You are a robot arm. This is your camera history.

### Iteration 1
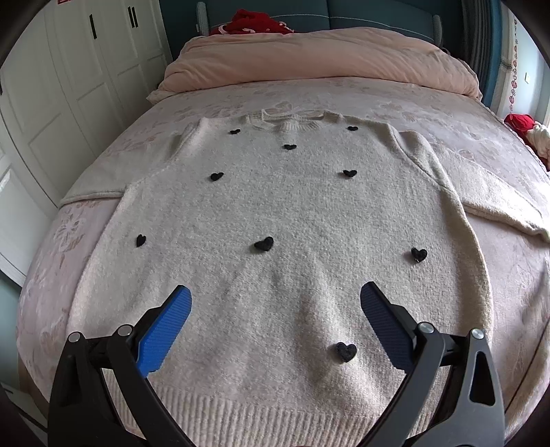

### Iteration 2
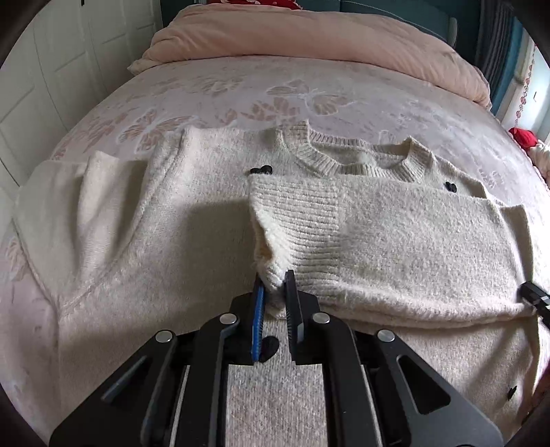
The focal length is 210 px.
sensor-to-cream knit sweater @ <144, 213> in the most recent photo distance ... 6 in.
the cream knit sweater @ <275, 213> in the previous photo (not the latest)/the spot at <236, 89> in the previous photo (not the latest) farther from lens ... The spot at <236, 89> in the previous photo (not the latest).
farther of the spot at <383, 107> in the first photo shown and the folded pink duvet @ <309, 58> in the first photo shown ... The folded pink duvet @ <309, 58> in the first photo shown.
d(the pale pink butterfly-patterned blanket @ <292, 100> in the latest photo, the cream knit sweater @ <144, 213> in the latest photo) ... 10 in.
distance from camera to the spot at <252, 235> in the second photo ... 6 in.
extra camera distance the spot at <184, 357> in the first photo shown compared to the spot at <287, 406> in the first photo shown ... 1 in.
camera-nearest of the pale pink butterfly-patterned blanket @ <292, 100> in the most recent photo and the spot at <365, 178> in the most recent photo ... The spot at <365, 178> in the most recent photo.
